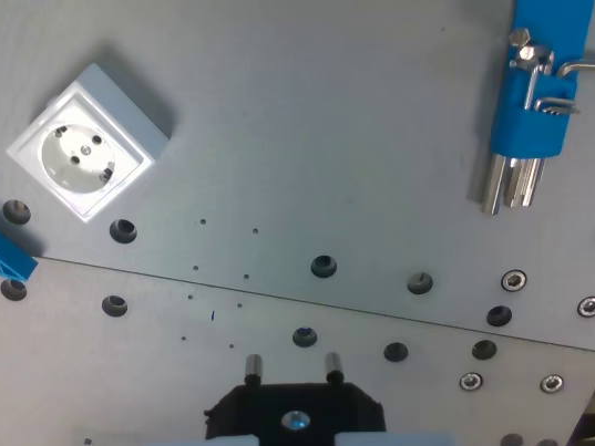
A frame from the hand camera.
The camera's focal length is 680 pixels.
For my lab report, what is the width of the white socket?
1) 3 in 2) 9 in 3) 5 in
1) 3 in
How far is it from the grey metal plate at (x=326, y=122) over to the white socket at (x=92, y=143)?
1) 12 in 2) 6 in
2) 6 in
